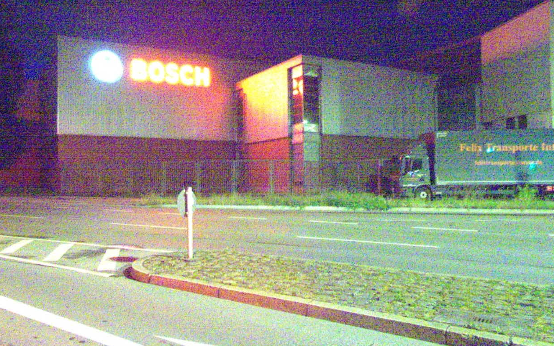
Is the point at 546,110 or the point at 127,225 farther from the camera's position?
the point at 546,110

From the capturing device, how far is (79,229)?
37.9 ft

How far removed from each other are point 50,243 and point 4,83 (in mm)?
34223

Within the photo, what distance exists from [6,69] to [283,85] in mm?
23328

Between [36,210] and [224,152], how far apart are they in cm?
2240

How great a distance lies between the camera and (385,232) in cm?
1151

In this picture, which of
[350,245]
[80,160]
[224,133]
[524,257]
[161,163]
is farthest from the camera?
[224,133]

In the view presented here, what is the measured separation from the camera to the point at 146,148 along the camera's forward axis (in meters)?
35.2

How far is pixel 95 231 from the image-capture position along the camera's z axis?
11257mm

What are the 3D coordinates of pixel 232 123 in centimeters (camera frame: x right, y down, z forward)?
(-399, -431, 3969)

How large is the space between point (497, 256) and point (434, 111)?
32.3m

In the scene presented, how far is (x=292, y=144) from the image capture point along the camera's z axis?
32.8 metres

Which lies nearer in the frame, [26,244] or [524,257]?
[524,257]

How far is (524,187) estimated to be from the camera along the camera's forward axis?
21.3m

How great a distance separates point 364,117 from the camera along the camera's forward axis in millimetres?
34637

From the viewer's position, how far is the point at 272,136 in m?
34.5

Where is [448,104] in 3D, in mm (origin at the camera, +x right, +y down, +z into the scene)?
(13336, -5324, 37628)

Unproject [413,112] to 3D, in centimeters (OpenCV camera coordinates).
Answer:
(1072, -473, 3748)

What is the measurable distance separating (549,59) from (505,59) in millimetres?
3936

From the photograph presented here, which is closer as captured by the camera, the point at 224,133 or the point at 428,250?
the point at 428,250

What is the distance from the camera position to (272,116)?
113ft

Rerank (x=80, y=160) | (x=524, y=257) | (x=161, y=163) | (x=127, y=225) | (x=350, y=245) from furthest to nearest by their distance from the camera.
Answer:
(x=161, y=163)
(x=80, y=160)
(x=127, y=225)
(x=350, y=245)
(x=524, y=257)

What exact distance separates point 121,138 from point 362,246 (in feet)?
93.8
